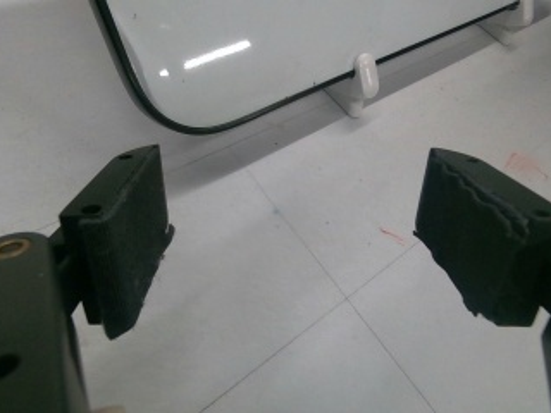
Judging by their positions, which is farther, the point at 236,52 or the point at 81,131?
the point at 81,131

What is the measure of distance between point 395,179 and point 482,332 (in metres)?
0.08

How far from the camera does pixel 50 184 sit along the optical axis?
0.16 metres

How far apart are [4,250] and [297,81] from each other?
13.7 cm

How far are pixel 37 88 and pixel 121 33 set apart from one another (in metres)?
0.08

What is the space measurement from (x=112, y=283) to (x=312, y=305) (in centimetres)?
9.6

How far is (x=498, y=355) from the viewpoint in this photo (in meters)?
0.16

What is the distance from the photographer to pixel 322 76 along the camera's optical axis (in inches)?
7.14

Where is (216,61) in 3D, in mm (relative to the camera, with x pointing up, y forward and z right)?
(58, 147, -24)

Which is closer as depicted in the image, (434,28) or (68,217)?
(68,217)

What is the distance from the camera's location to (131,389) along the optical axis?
125 mm

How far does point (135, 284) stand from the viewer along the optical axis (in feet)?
0.27

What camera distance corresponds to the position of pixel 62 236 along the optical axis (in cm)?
7.6

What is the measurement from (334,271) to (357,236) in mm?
22

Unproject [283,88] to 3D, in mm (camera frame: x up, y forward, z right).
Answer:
(54, 170, 4)

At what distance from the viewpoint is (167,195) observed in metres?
0.17

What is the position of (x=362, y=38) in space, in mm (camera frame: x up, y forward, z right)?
(85, 190, 44)

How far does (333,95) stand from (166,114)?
110 millimetres

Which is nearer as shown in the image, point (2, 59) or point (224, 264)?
point (224, 264)

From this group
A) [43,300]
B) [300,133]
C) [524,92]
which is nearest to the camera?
[43,300]

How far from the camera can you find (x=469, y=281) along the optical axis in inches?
3.47

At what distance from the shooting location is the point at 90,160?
166mm

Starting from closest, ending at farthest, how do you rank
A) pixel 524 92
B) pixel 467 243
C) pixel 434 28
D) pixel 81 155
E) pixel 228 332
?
pixel 467 243, pixel 228 332, pixel 81 155, pixel 434 28, pixel 524 92
